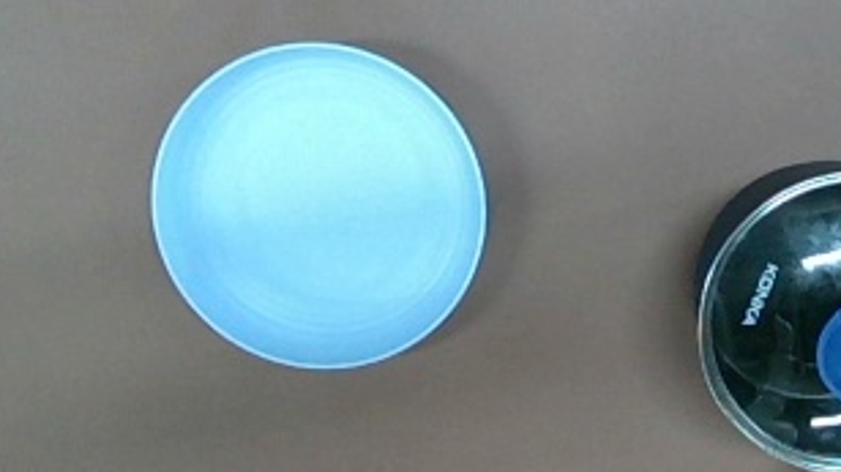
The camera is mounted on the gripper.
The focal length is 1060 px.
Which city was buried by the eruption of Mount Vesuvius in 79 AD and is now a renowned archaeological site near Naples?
The city was Pompeii.
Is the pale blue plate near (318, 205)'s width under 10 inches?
Yes.
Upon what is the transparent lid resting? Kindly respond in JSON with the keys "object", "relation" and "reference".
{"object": "transparent lid", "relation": "on", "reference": "dark round pot"}
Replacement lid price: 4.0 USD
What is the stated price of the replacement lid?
The stated price of the replacement lid is 4.0 USD.
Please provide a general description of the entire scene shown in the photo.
The photo shows a plain brownish-grey surface viewed from above. An empty, round, light blue plate lies to the left of centre, and a dark round pot with a transparent lid is partly visible at the right edge. The lid bears the word KONKA, and part of a blue round piece can be seen on it.
